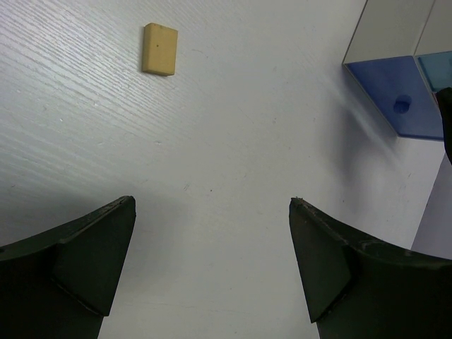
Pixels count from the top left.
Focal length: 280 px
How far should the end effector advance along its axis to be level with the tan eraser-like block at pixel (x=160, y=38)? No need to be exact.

~0.12m

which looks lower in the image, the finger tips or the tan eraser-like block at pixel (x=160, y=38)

the finger tips

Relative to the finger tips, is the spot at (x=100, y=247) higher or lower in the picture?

lower

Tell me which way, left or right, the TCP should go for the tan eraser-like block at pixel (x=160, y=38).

left

